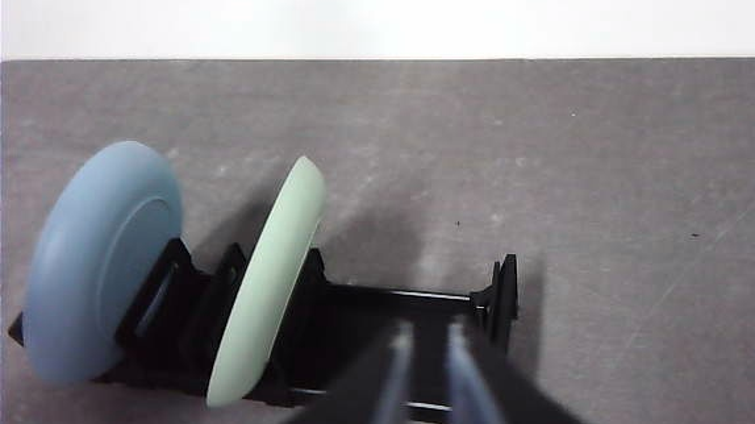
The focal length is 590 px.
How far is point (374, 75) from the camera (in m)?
0.792
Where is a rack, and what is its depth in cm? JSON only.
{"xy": [395, 300], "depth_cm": 53.5}
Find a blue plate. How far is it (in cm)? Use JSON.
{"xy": [99, 261], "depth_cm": 41.5}
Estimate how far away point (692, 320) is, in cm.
50.5
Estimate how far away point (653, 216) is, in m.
0.583
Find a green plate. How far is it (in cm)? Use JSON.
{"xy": [270, 279], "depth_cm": 36.6}
